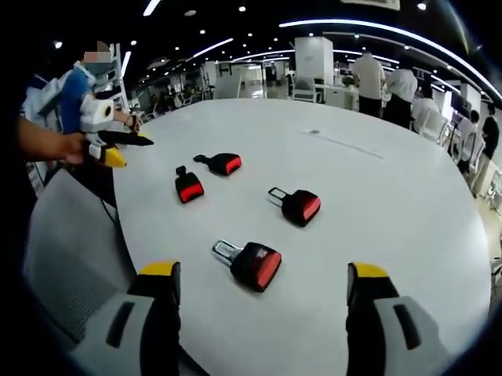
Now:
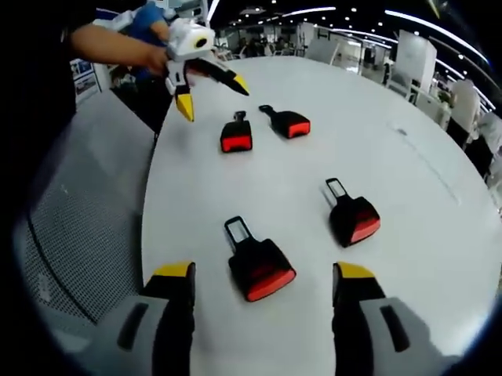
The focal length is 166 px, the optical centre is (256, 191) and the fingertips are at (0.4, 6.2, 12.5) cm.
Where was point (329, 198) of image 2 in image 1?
[275, 202]
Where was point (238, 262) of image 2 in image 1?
[236, 264]
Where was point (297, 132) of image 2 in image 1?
[233, 168]
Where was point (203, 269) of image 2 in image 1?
[212, 288]
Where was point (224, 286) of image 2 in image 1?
[235, 290]
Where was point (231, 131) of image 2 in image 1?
[184, 184]
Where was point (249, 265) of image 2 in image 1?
[246, 263]
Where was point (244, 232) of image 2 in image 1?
[229, 248]
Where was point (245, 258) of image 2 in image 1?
[240, 259]
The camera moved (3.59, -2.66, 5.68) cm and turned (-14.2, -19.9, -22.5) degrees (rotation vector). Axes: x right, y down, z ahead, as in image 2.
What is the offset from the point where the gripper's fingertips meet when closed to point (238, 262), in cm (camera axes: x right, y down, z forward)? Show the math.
Same point in image 1: (236, 264)
Lens distortion: small
Without the rotation = (236, 264) rotated by (14.2, 19.9, 22.5) degrees = (275, 218)
Shift in y = 218 - 262 = -44 px
Pixels from centre = 218 - 191 = 27 px
Depth = (focal length × move down - pixels from centre × move ahead) / shift = (166 × (-2.66) - 27 × 5.68) / (-44) = (-441.56 - 153.36) / (-44) = -594.92 / (-44) = 13.5 cm
Right of the camera ≈ -1.6 cm
Down from the camera ≈ 6.1 cm
From the fingertips = (right, down, depth) - fingertips = (-1.6, 6.1, 13.5) - (0.4, 6.2, 12.5) = (-2.0, -0.1, 1.0) cm
If I closed now, would that point be between the fingertips? maybe
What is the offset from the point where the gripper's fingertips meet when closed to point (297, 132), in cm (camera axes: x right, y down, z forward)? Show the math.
Same point in image 1: (233, 168)
Lens distortion: too large to triangulate
Estimated depth ≈ 26.8 cm
Right of the camera ≈ 7.1 cm
Down from the camera ≈ -10.2 cm
From the fingertips = (right, down, depth) - fingertips = (7.1, -10.2, 26.8) - (0.4, 6.2, 12.5) = (6.7, -16.4, 14.3) cm
If I closed now, would that point be between the fingertips? no
